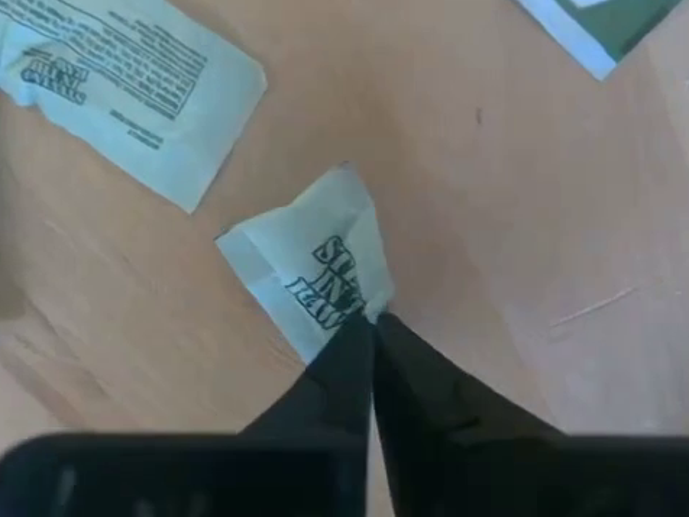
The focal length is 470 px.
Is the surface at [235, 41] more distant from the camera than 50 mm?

Yes.

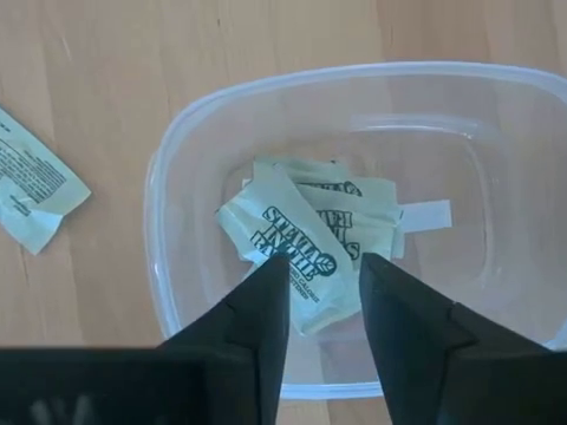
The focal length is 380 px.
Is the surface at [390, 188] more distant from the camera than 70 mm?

Yes.

